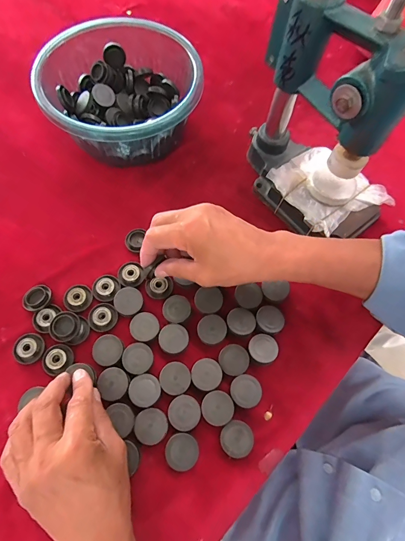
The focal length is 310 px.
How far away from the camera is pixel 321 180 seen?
15.29 inches

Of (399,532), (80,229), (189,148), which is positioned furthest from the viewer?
(189,148)

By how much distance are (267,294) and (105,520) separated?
0.26 meters

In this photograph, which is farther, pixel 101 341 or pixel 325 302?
pixel 325 302

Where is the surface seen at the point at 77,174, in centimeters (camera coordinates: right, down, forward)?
(-17.8, -13.6, 43.5)

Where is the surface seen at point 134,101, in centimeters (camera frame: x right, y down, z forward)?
(-10.1, -25.1, 46.0)

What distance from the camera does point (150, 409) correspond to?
0.31m

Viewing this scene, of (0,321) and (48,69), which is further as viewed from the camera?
(48,69)

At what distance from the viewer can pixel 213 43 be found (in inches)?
21.84

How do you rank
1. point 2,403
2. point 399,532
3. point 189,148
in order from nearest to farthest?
point 399,532, point 2,403, point 189,148

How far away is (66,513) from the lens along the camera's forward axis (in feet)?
0.76

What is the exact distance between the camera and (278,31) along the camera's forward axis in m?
0.32

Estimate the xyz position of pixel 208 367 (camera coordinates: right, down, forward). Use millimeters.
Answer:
(7, 104, 330)

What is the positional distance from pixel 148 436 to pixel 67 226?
0.28 meters

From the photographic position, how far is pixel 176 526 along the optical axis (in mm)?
289

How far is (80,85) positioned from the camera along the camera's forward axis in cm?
46.5

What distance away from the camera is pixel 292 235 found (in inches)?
12.20

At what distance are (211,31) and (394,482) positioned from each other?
0.71m

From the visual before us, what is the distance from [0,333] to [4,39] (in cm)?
52.6

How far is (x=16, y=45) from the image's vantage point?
533 mm

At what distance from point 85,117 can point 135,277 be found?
242 mm

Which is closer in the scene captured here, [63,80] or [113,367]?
[113,367]

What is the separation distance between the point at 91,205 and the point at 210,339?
24.4 cm
